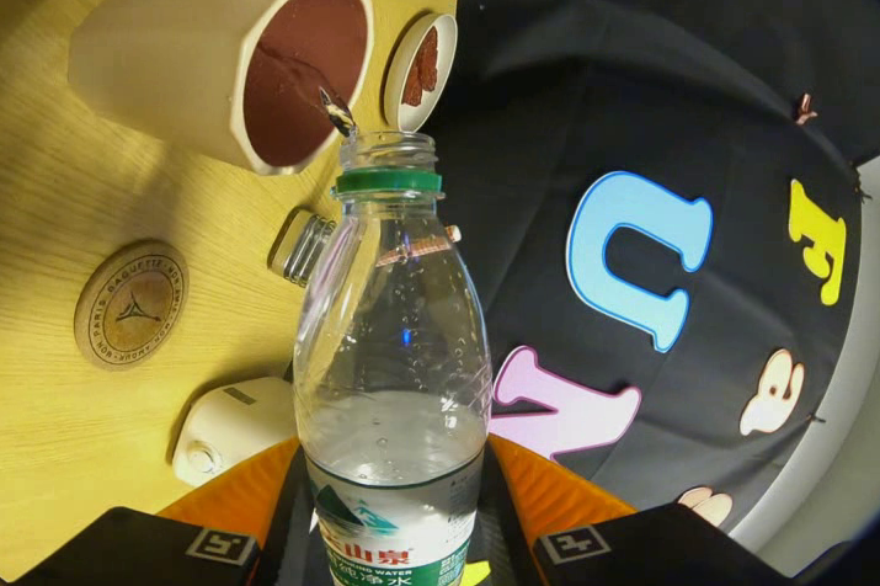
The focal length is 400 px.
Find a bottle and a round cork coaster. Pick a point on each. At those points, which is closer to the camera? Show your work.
Bottle: at (392, 337), depth ~ 9.7 cm
Round cork coaster: at (134, 292), depth ~ 21.1 cm
Depths: 9.7 < 21.1
Closer: bottle
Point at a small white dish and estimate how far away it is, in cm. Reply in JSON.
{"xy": [414, 122], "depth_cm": 54.8}
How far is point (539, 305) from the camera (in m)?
0.631
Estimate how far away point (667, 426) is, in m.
0.596
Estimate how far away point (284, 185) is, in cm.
34.8
